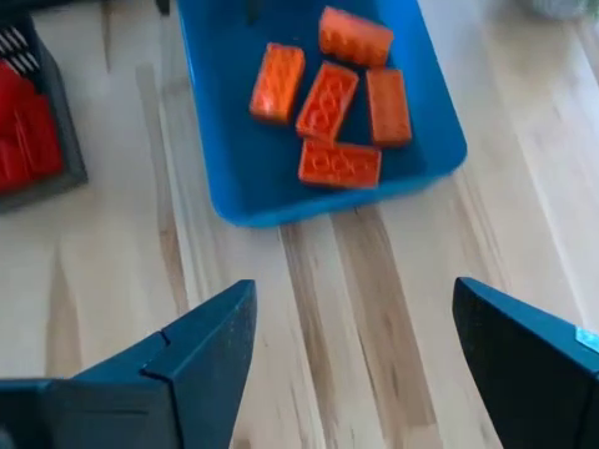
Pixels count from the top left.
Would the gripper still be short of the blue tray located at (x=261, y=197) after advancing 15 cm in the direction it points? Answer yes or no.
yes
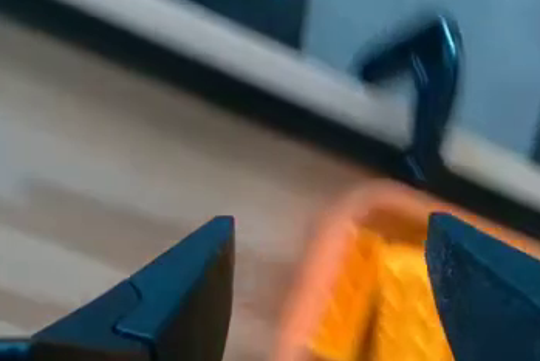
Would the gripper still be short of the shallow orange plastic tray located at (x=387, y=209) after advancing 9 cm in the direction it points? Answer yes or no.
yes
